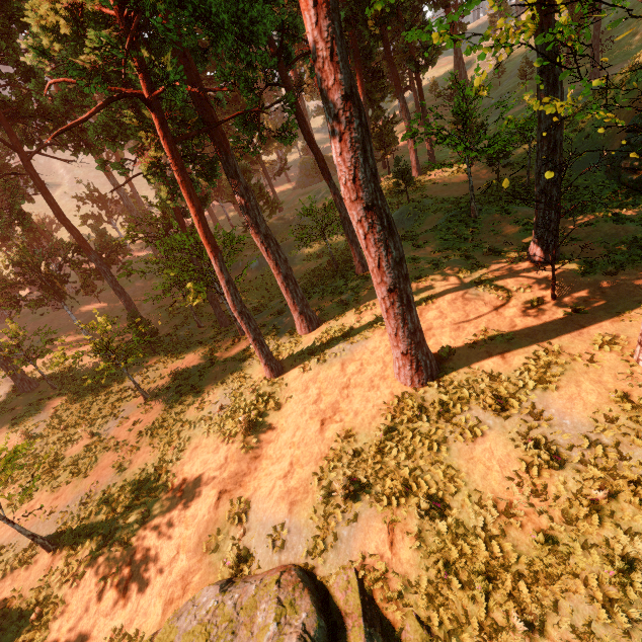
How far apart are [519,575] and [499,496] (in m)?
1.63

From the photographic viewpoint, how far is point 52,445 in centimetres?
1758

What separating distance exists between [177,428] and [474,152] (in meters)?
19.7

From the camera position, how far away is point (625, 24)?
3502cm

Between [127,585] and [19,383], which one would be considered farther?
[19,383]

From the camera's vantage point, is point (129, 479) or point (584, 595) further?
point (129, 479)

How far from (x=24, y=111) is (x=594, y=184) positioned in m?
36.9

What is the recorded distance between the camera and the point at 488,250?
17059 mm

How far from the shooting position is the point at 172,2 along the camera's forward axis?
9.21 meters

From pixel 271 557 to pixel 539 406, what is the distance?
8599 millimetres

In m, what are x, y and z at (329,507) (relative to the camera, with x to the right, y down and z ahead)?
(0.25, 5.33, 9.26)

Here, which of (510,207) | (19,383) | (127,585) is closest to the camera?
(127,585)

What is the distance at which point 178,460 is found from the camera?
1331 centimetres

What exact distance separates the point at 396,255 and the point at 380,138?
103 ft

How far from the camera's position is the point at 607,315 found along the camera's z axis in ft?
37.0

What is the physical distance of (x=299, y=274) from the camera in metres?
31.0

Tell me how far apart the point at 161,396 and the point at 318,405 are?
10.5 metres

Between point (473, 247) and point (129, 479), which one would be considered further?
point (473, 247)

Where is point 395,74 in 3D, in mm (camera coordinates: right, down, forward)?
(6490, -21465, 28151)

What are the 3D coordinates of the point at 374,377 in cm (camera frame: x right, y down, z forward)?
(207, 218, 1262)

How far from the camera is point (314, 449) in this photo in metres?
11.1

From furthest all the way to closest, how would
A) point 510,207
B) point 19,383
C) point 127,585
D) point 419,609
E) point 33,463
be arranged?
point 19,383, point 510,207, point 33,463, point 127,585, point 419,609

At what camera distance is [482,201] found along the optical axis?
23269 millimetres
